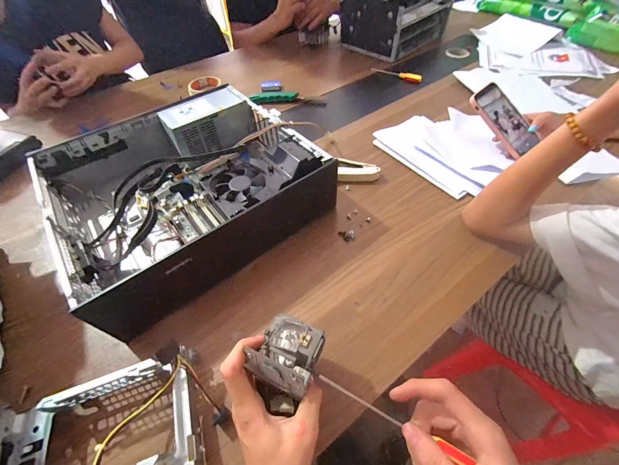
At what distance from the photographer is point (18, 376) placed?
0.33 meters

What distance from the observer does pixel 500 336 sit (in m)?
0.63

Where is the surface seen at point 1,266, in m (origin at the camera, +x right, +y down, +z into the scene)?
(-0.453, 0.050, 0.412)

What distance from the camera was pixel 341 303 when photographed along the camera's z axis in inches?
15.08

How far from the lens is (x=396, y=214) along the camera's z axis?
47.2cm

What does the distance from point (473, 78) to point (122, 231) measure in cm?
91.6

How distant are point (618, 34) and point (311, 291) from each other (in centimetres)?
127.8

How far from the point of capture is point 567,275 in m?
0.38

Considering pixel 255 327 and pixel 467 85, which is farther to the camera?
pixel 467 85

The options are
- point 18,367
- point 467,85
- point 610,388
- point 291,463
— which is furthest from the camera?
point 467,85

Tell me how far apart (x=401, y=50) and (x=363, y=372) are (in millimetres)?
1011

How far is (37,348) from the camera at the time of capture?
0.37 meters

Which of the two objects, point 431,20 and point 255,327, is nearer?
point 255,327

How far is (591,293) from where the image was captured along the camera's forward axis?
380 millimetres

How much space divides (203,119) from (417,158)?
1.355 ft

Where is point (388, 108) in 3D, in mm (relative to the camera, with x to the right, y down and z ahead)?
(197, -309, 699)

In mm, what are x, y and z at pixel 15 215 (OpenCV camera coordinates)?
(-489, -28, 466)

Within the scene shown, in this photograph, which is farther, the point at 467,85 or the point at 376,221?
the point at 467,85

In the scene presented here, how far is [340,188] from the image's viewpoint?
20.35 inches

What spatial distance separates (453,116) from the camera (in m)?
0.63

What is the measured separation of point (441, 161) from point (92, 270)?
1.968 ft

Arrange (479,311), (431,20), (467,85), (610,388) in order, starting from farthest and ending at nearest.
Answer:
(431,20), (467,85), (479,311), (610,388)

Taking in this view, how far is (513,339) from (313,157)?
0.58m
